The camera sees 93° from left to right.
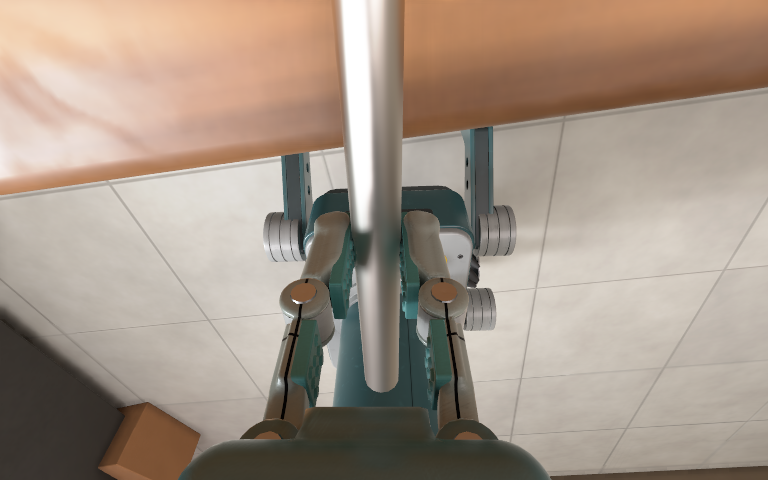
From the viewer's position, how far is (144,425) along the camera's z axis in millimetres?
1747

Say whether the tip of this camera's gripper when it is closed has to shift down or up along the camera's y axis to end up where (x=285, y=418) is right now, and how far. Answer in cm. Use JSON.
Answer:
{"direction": "down", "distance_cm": 3.3}

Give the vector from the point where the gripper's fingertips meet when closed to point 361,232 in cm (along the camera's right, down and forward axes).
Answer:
(-0.4, -0.6, -0.9)

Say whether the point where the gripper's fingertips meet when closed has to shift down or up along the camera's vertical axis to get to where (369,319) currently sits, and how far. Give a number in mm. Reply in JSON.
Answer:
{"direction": "down", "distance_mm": 26}

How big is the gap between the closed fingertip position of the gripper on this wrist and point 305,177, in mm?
536

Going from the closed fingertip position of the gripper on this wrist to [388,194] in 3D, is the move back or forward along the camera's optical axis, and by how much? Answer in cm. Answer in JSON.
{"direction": "back", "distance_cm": 1.8}

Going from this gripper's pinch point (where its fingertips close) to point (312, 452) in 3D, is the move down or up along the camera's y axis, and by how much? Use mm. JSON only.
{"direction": "down", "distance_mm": 28}

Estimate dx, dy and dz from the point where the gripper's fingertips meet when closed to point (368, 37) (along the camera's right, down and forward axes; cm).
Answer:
(-0.1, -4.6, -4.3)

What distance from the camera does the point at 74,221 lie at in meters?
1.092

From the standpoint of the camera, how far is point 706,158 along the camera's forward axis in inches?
37.58

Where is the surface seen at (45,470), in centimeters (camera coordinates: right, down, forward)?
(-128.3, 87.4, 139.8)

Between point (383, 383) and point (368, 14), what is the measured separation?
14.1 centimetres

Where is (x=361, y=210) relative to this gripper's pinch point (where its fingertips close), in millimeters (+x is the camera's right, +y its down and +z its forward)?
(-4, -12, -15)

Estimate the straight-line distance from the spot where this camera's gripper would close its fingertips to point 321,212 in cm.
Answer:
46.6

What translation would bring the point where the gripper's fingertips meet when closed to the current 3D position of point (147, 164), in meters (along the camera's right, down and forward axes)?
(-0.088, -0.032, 0.020)

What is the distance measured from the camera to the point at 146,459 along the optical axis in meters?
1.712

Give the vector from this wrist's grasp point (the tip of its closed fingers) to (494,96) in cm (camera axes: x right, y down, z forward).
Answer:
(3.9, -5.1, 0.2)

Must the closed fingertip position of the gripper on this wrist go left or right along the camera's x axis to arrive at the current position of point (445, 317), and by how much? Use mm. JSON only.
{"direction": "right", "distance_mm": 17}
